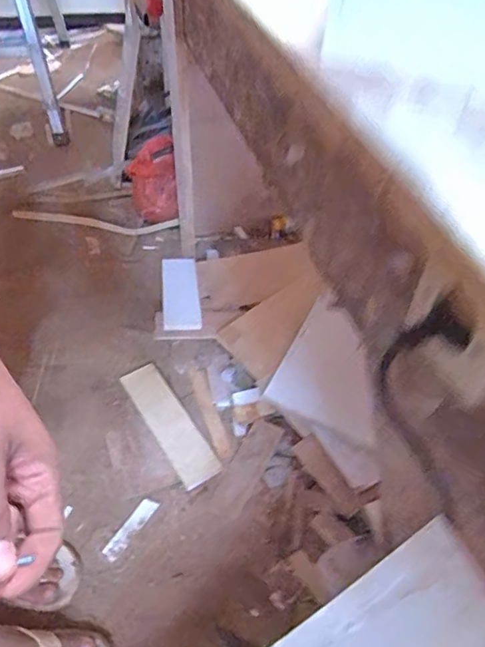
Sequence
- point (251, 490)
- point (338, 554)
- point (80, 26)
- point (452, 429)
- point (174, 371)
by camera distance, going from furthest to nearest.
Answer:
point (80, 26), point (174, 371), point (251, 490), point (338, 554), point (452, 429)

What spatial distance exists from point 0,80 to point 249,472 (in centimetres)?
207.0

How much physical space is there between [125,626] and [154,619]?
4.7cm

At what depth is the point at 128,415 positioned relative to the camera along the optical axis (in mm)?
1030

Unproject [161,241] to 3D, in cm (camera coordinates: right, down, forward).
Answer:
(-23.1, -23.3, 140.6)

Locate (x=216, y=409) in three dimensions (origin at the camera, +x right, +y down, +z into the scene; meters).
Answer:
(-0.055, 0.183, 1.029)

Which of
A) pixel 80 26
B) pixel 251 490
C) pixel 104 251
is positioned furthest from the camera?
pixel 80 26

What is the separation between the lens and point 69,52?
7.341ft

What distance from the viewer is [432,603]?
37.0 centimetres

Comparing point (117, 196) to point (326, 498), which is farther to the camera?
point (117, 196)

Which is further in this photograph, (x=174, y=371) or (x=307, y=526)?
(x=174, y=371)

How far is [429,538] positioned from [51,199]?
5.095 ft

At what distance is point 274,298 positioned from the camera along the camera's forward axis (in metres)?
1.204

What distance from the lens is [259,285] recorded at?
1237 millimetres

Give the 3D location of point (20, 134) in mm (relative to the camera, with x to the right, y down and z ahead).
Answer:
(-780, -663, 1761)

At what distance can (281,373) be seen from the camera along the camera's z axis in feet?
3.095

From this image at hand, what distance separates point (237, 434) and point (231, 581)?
276 mm

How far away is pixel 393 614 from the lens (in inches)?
15.46

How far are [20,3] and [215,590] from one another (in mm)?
1629

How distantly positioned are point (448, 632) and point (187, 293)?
0.867 metres

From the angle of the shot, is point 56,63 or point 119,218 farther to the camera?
point 56,63

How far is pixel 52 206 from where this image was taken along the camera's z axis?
5.204ft

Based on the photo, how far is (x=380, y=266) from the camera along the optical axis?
36.8cm
